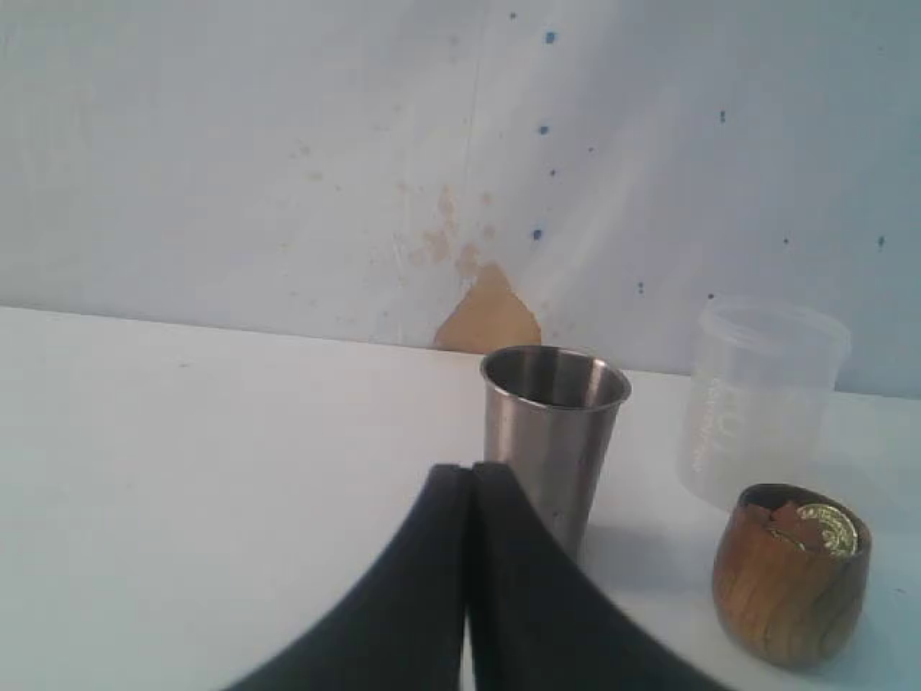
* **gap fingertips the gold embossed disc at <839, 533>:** 340 mm
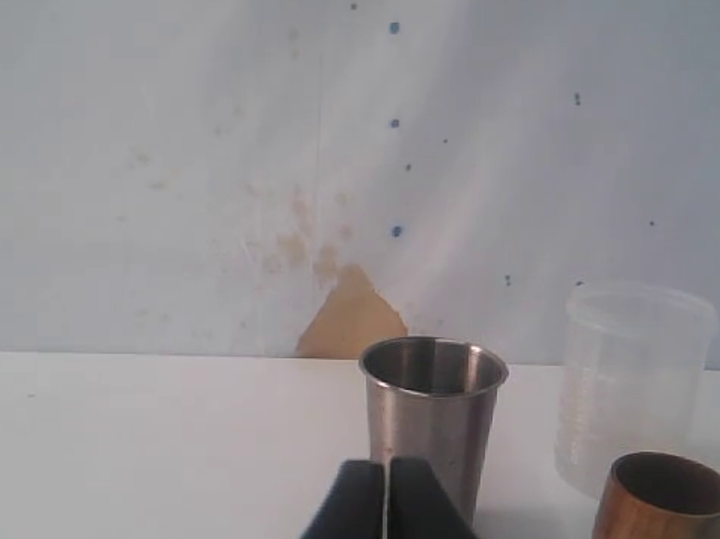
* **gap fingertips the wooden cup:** 313 mm
